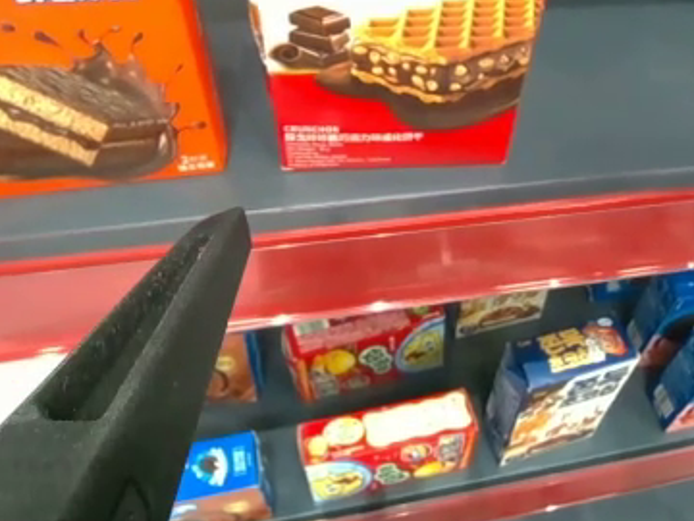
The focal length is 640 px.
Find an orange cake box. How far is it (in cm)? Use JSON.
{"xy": [22, 74], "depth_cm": 19.8}
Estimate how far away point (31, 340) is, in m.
0.237
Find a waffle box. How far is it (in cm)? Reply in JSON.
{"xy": [398, 0], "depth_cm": 20.4}
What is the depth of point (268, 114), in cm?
27.4
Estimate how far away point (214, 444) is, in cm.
49.5
